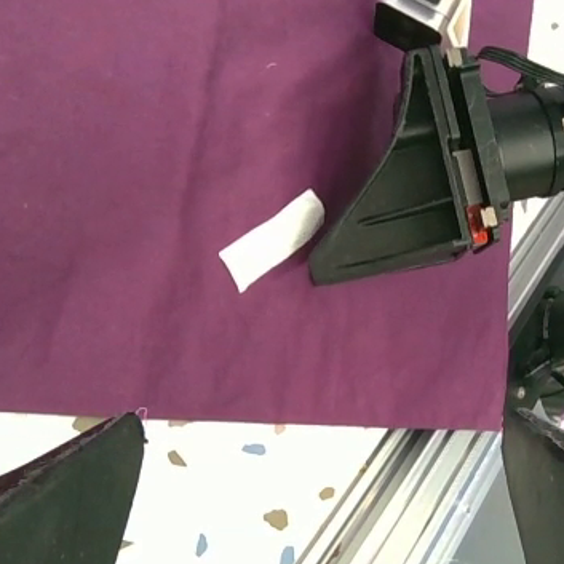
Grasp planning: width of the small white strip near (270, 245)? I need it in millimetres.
23 millimetres
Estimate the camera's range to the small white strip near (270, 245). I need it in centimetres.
32.4 centimetres
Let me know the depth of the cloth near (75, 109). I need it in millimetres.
247 millimetres
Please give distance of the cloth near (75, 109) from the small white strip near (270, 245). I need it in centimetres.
11.2 centimetres
